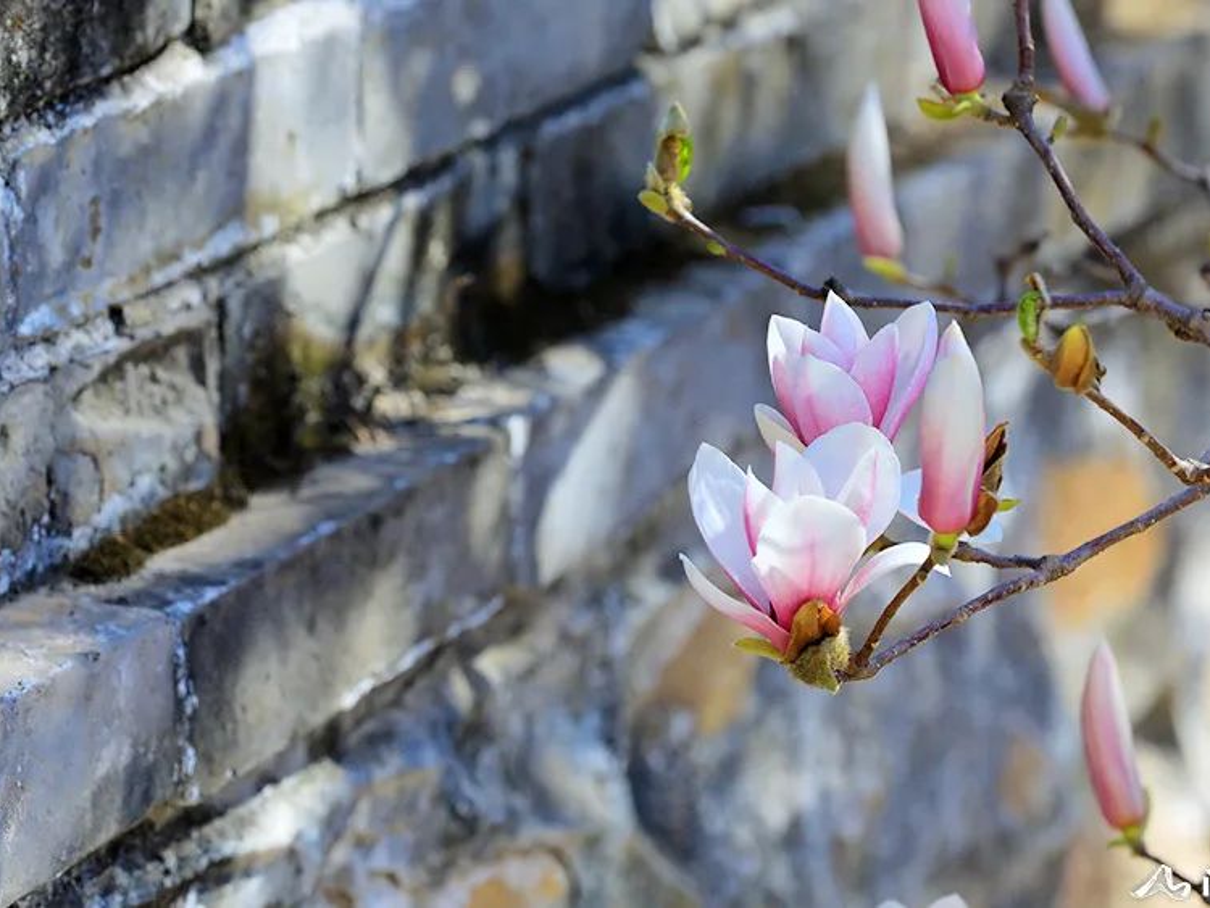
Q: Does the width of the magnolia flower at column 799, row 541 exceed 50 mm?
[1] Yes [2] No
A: [1]
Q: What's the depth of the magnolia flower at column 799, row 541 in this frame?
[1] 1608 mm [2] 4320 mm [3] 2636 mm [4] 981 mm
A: [4]
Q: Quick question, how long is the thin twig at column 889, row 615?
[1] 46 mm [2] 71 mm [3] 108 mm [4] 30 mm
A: [1]
